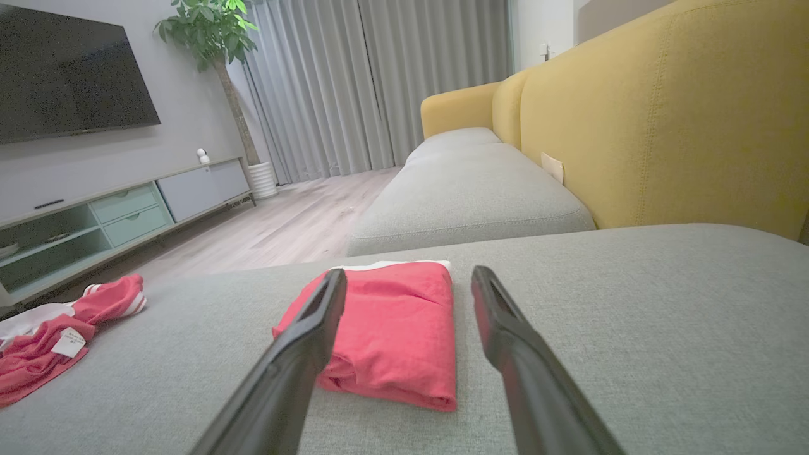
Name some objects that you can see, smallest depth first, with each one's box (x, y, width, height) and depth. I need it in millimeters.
folded red shirt: [272, 261, 185, 150], 232 mm
yellow gray sofa: [0, 71, 809, 384], 233 mm
yellow gray sofa: [349, 0, 460, 253], 462 mm
green gray tv cabinet: [0, 158, 252, 148], 1625 mm
green potted tree: [155, 0, 122, 199], 2799 mm
gray curtain: [246, 0, 264, 183], 3634 mm

